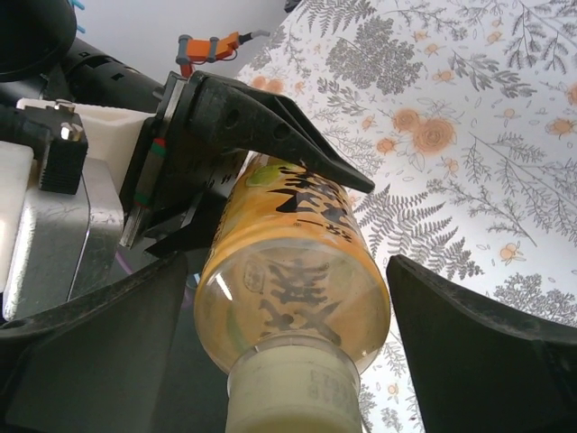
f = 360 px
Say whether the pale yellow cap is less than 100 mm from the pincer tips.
Yep
